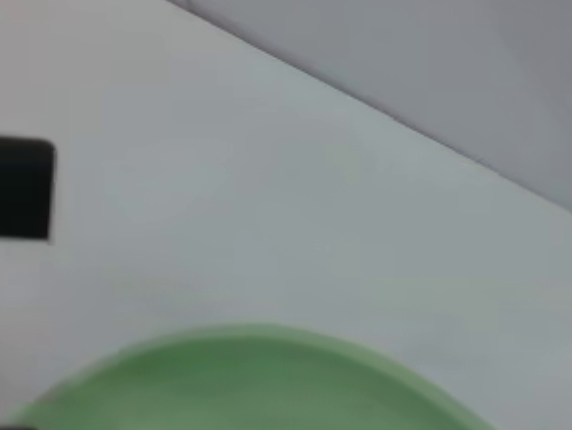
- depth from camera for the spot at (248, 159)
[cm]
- roughly 56.0 cm
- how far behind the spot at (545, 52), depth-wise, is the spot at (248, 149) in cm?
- roughly 13.1 cm
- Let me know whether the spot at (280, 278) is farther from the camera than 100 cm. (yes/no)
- no
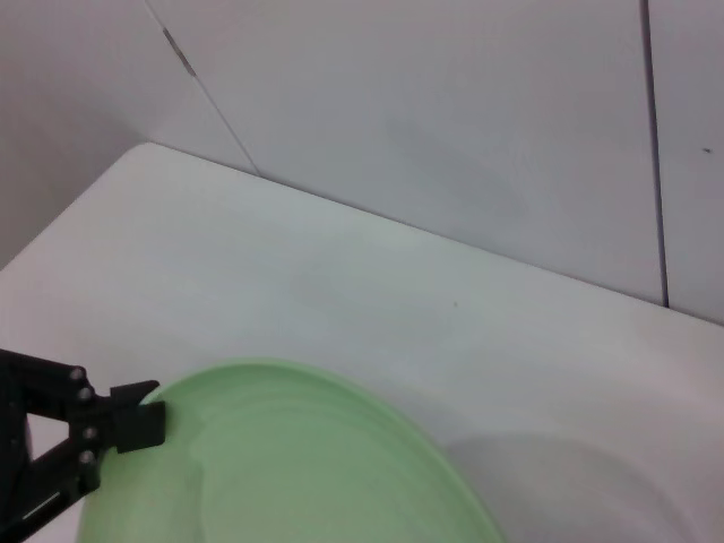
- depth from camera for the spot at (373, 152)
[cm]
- roughly 47.9 cm
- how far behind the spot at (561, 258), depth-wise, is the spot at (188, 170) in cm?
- roughly 26.3 cm
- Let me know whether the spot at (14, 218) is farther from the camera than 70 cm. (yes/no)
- yes
